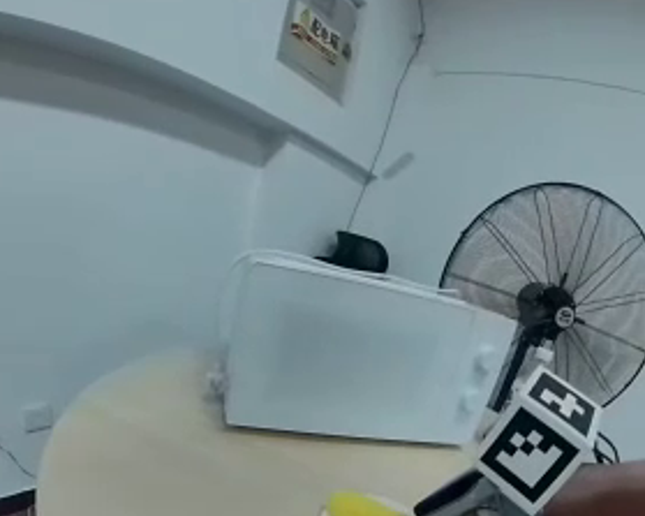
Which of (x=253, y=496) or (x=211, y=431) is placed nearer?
(x=253, y=496)

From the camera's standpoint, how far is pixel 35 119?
2.535 feet

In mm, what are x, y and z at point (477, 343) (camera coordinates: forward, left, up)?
(548, -255, -128)

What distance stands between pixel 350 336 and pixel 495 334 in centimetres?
25.9

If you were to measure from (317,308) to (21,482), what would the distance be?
3.938 feet

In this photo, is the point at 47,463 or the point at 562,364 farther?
the point at 562,364

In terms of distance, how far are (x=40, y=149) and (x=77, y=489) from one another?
3.019ft

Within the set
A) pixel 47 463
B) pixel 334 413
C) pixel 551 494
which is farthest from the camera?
pixel 334 413

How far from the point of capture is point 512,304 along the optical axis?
1132 mm

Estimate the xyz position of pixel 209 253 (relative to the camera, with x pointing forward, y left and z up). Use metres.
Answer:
(1.306, 0.425, 0.029)

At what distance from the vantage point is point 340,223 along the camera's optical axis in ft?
5.878

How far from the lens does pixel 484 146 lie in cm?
170.5

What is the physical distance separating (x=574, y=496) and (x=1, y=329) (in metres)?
1.210

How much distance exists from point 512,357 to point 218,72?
1.328 meters

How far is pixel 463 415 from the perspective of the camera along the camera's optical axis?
0.554 metres

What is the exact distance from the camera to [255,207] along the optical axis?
1463mm

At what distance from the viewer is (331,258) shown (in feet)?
5.328

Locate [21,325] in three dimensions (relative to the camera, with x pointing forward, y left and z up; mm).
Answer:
(771, 852, -138)

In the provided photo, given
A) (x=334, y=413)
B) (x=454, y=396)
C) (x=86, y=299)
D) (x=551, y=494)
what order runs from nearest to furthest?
1. (x=551, y=494)
2. (x=334, y=413)
3. (x=454, y=396)
4. (x=86, y=299)

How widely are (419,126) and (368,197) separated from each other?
0.455 metres

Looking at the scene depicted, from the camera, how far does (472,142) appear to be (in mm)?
1734

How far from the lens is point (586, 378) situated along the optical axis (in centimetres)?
98.3

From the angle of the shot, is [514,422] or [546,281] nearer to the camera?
[514,422]
